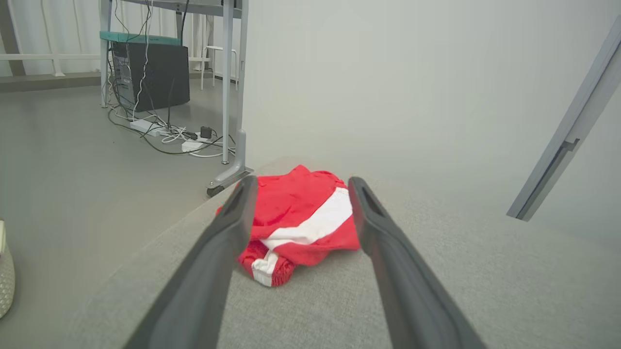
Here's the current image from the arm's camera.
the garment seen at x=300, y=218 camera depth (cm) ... 28.4
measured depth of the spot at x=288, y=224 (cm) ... 27.4
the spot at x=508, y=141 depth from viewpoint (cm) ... 63.7
